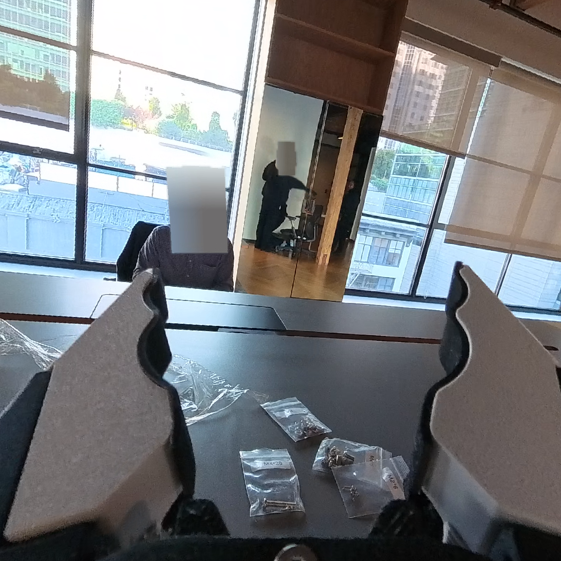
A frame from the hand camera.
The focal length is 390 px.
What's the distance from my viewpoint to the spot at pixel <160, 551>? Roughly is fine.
5 cm, roughly.
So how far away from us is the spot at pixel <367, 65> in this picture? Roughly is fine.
Approximately 322 cm.
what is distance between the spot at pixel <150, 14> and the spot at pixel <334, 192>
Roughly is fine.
187 cm
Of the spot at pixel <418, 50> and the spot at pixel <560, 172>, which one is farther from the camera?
The spot at pixel <560, 172> is further.
